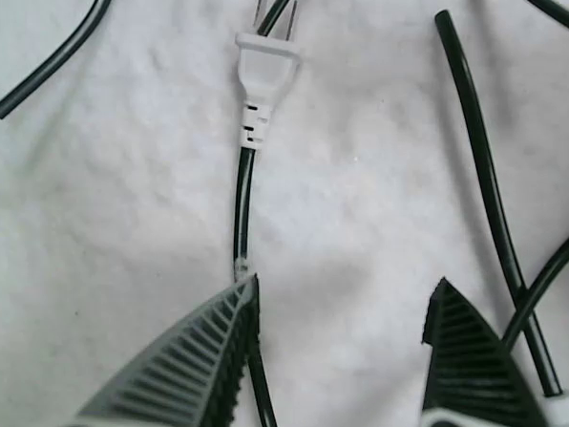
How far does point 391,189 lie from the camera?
0.15m

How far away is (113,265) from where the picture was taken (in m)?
0.17

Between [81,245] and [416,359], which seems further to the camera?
[81,245]

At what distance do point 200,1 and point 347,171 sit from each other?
3.30 inches

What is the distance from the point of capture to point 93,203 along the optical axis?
0.17 meters

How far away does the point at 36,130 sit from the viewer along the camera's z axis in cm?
17.3

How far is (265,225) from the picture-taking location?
15.6 centimetres

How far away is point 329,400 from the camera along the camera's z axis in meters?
0.15

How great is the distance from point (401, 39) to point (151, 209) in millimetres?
109

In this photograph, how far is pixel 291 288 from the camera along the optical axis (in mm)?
154

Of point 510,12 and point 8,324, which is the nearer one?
point 510,12

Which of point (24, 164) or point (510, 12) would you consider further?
point (24, 164)

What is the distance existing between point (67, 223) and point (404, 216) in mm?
128

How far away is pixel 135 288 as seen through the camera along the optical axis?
0.17m

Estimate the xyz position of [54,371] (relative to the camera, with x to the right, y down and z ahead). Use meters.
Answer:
(-0.091, 0.062, 0.172)

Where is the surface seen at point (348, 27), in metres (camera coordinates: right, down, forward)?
(0.022, -0.065, 0.151)

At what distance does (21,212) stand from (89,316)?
0.05m

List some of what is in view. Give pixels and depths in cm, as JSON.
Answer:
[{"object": "desk", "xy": [123, 221], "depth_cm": 16.6}]
